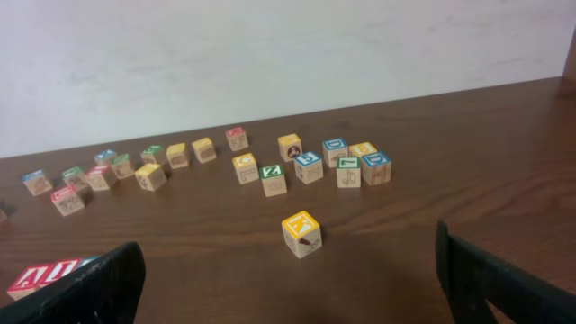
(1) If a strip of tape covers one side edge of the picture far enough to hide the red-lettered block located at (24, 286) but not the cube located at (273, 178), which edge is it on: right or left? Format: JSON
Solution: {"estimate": "left"}
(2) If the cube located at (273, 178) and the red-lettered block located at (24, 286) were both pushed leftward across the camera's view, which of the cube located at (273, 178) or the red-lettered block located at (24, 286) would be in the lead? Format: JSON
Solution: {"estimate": "the red-lettered block"}
